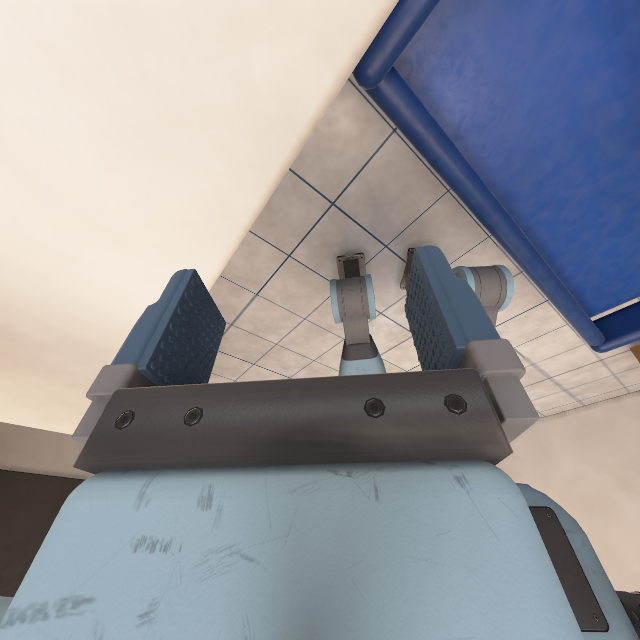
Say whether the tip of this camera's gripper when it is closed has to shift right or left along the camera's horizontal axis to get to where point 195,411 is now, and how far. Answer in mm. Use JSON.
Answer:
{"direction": "left", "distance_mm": 24}

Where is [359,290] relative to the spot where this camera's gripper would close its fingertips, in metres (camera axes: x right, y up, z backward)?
(0.111, 0.064, -0.590)

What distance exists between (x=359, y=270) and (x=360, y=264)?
2.7 cm

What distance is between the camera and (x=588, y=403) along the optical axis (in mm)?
2308

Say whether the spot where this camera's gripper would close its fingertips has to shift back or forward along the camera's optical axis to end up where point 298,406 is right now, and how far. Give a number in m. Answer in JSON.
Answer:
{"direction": "back", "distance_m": 0.067}

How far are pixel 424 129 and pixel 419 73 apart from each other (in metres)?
0.140

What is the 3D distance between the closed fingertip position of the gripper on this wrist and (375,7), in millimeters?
151

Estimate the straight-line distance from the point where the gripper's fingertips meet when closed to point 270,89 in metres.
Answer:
0.132

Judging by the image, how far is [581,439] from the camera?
7.417 ft

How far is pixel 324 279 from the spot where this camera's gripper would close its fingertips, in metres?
1.189

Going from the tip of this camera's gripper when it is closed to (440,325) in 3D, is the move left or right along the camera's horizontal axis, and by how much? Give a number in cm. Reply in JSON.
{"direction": "right", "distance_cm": 4.6}

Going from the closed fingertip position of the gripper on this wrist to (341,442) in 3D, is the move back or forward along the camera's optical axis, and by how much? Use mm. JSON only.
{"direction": "back", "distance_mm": 73}

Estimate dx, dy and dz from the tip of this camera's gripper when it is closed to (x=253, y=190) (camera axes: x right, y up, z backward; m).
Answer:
(-0.045, 0.086, -0.079)

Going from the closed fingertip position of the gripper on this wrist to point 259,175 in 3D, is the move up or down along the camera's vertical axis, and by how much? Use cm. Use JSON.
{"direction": "up", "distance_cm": 9.3}

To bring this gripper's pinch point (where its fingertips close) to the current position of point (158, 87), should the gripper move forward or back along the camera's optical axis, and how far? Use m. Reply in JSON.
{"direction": "forward", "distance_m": 0.033}

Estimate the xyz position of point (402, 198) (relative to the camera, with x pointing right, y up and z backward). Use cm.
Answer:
(30.8, 45.4, -101.2)

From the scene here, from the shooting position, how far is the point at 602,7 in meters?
0.511

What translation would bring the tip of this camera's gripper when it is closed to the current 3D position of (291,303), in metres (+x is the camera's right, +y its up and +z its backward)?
(-0.144, 0.073, -1.298)

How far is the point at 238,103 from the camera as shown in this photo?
0.555 feet

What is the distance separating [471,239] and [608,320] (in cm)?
64.9
